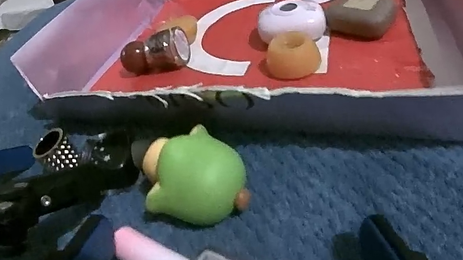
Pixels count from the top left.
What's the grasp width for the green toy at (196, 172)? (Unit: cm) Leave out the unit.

4.1

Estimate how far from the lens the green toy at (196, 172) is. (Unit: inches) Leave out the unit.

5.0

